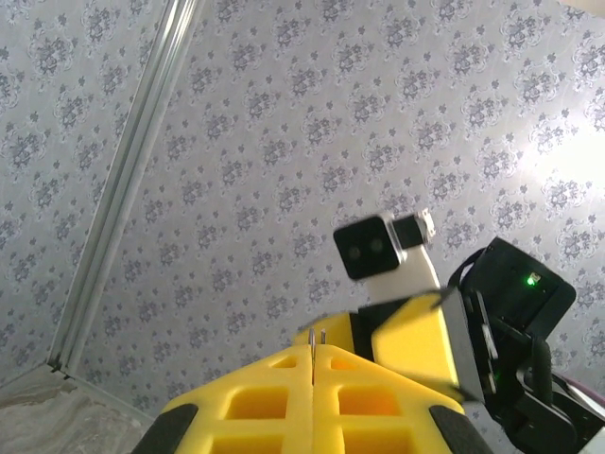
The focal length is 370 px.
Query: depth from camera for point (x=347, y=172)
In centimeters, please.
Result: 64.3 cm
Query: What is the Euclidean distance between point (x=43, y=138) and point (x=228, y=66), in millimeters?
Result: 312 mm
